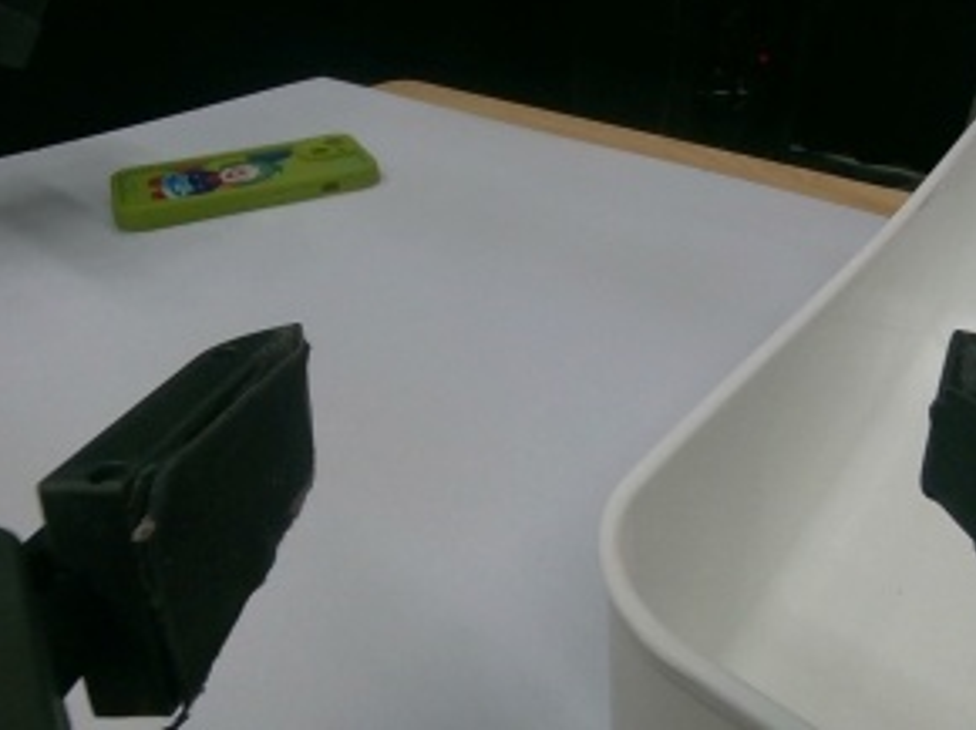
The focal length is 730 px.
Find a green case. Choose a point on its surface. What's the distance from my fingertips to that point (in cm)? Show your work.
Where the fingertips would meet: at (601, 367), depth ≈ 11.2 cm
Green case: at (200, 186), depth ≈ 42.9 cm
Forward = object depth - fingertip depth = 42.9 - 11.2 = 31.7 cm
Right of the fingertips ≈ -21.1 cm
Down from the fingertips ≈ -8.8 cm
Total distance = √(forward² + right² + down²) = √(31.7² + (-21.1)² + (-8.8)²) = 39.1 cm
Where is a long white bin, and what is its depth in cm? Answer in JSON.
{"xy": [809, 613], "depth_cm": 19.4}
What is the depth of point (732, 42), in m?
1.896
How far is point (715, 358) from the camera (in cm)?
29.7
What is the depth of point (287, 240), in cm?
39.1
